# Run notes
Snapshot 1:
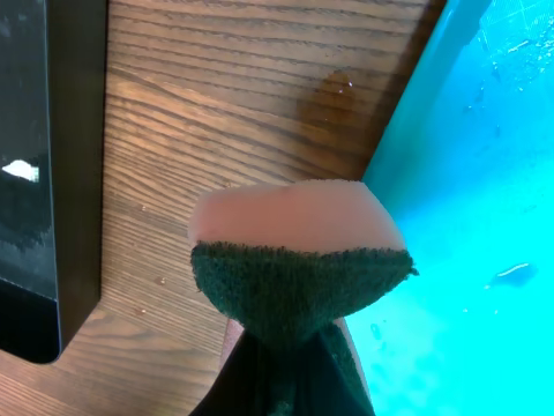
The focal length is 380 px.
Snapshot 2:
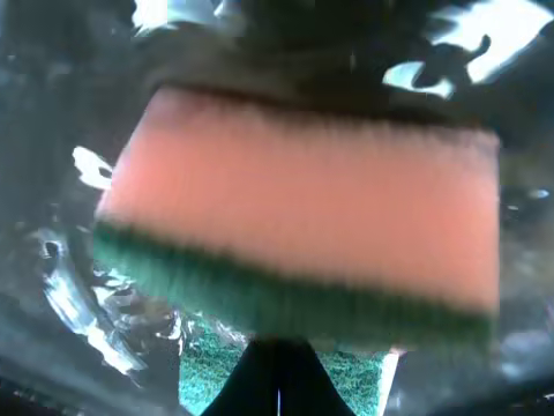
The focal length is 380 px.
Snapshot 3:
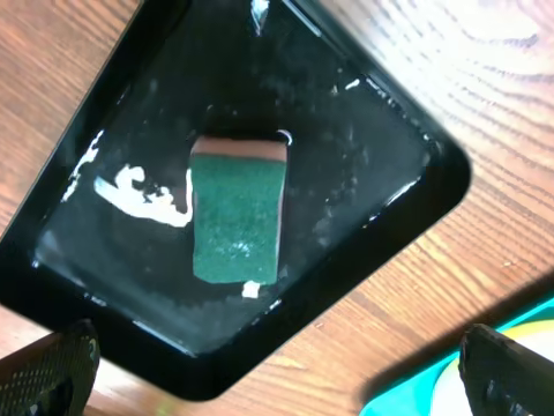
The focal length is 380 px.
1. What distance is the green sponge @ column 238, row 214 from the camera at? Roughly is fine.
roughly 224 mm
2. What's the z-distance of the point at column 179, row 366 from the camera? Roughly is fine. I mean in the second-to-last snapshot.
roughly 126 mm
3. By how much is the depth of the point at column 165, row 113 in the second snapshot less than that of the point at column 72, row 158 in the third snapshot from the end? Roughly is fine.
112 mm
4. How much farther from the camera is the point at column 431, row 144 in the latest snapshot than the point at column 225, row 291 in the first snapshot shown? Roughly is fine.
154 mm
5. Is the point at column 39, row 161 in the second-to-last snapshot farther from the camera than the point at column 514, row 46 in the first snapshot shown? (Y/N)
N
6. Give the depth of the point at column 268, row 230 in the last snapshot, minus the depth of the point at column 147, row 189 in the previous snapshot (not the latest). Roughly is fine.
170 mm
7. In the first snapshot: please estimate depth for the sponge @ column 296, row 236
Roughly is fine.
roughly 80 mm
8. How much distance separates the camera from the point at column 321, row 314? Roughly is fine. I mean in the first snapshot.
roughly 79 mm
